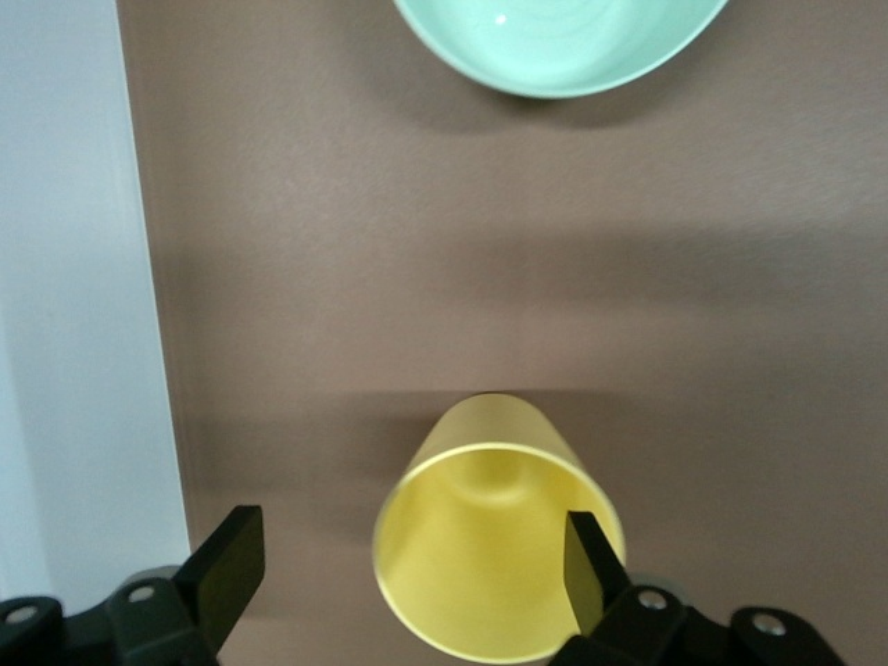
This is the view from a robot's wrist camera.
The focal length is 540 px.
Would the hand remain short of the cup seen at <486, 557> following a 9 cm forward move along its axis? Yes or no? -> no
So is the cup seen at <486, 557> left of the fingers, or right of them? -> right
